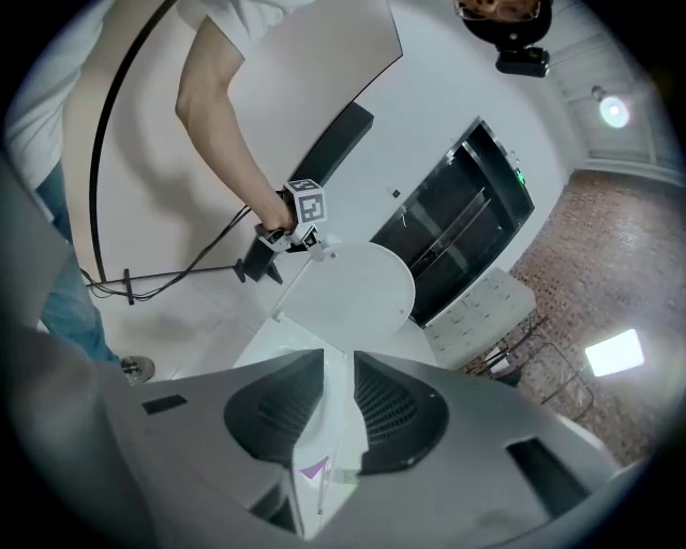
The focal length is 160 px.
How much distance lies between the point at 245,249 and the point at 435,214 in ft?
8.372

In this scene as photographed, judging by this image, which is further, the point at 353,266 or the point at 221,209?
the point at 221,209

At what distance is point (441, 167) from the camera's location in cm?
180.2

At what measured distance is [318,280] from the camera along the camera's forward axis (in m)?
0.515

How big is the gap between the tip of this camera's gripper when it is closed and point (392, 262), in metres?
0.393

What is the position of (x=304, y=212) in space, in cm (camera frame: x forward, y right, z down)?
(30.5, -6.5, -11.7)

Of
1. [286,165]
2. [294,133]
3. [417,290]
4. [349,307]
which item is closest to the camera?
[349,307]

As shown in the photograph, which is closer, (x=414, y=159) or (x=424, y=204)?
(x=414, y=159)

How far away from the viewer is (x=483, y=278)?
2315mm

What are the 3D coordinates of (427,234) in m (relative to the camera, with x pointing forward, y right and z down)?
(2.344, 1.418, -0.603)

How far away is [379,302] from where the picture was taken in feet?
1.738

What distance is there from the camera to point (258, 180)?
0.791 ft

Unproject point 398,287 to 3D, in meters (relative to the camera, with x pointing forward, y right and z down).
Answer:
(0.492, 0.191, 0.050)

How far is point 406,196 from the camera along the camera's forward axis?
80.27 inches

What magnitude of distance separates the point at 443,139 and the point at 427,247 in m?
1.635

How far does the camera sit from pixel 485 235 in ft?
7.297

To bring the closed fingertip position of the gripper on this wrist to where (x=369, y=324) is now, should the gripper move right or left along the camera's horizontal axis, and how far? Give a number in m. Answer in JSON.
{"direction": "right", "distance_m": 0.122}

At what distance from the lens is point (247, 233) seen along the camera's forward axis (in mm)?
942

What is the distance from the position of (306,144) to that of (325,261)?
0.716m

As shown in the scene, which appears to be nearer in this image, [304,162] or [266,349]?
[266,349]

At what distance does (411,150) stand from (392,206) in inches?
32.32

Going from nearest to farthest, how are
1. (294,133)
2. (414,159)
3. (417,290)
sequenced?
(294,133) → (414,159) → (417,290)

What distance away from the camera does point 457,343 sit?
211.6cm

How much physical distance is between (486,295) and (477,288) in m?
0.234

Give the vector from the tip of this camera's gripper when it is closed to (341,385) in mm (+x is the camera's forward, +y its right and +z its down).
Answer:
(389, 20, 341)

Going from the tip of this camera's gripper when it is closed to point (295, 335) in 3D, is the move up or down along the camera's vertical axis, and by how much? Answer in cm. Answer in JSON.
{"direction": "down", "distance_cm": 16.2}

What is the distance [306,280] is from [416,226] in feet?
7.689
